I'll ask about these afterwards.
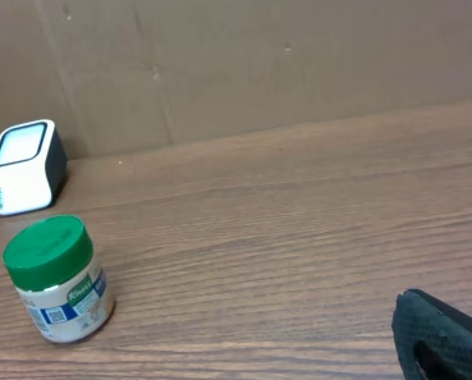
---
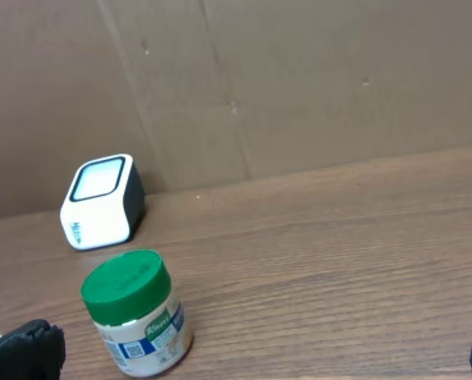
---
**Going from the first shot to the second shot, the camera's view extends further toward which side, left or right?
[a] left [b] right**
a

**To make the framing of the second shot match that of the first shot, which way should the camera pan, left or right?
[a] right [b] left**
a

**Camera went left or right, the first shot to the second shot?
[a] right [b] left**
b

